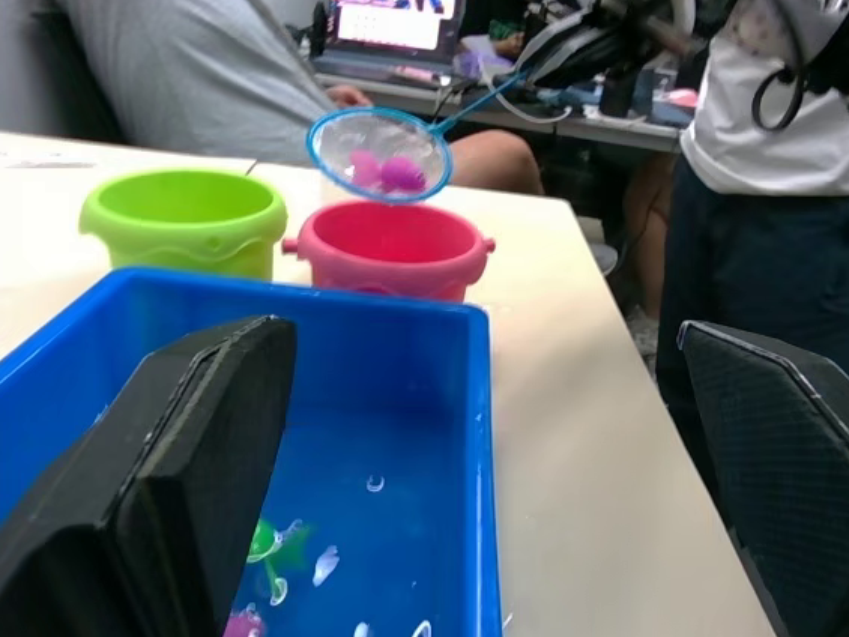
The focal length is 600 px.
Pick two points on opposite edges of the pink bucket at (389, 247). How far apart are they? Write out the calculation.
True size ≈ 11.1 cm
Opposite edges: (298, 238), (485, 258)
Size in pixels = sqrt((485 - 298)^2 + (258 - 238)^2) = 188 px
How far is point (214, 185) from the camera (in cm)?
41.1
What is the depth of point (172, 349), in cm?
7.2
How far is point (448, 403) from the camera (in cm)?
32.8
